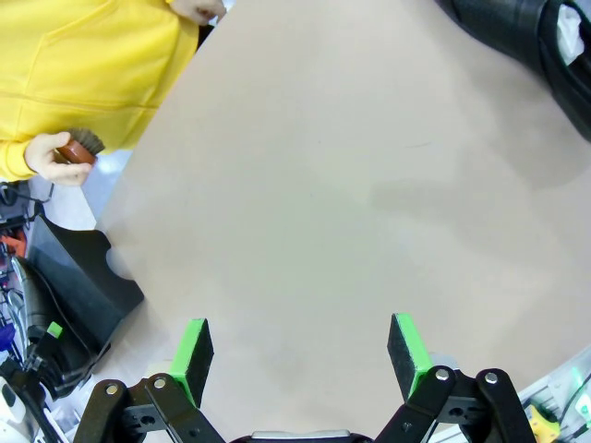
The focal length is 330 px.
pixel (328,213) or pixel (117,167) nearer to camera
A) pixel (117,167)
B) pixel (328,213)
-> B
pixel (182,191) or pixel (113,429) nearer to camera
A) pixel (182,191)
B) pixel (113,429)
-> B
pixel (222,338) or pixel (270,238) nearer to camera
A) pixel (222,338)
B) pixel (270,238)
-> B
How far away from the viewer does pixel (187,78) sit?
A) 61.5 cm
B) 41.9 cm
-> B
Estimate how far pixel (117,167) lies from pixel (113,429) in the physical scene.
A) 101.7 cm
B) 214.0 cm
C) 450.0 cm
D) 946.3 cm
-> B
